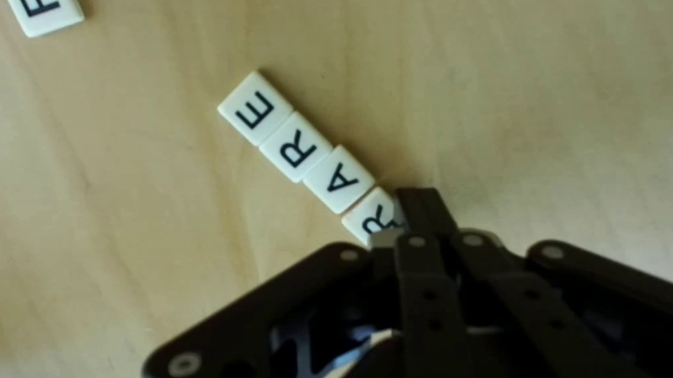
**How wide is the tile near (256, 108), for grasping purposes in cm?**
approx. 1.8 cm

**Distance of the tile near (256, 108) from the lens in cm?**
approx. 15.8 cm

